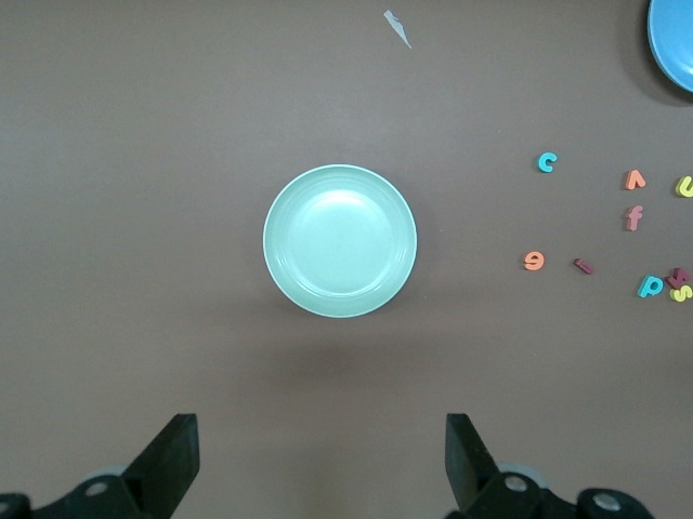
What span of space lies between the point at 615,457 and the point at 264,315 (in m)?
0.549

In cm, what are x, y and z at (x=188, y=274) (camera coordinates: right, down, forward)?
(-21.8, 1.3, 56.8)

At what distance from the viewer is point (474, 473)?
114 mm

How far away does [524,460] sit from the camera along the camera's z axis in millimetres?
608

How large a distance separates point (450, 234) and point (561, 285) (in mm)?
170

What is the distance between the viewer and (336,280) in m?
0.562

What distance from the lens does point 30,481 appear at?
1.996ft

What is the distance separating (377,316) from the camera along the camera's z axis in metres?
0.577

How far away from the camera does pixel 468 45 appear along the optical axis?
529 mm

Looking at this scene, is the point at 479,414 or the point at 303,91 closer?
the point at 303,91

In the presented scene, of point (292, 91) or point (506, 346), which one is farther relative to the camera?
point (506, 346)

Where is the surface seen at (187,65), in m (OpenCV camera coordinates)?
(-0.206, -0.254, 0.530)

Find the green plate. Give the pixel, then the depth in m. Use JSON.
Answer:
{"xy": [339, 239], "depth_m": 0.557}

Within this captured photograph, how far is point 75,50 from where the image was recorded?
1.730 ft

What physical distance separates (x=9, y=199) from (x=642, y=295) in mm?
865

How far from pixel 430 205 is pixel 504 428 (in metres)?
0.338

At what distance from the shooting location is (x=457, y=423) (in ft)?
0.467

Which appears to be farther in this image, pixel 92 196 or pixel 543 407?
pixel 543 407
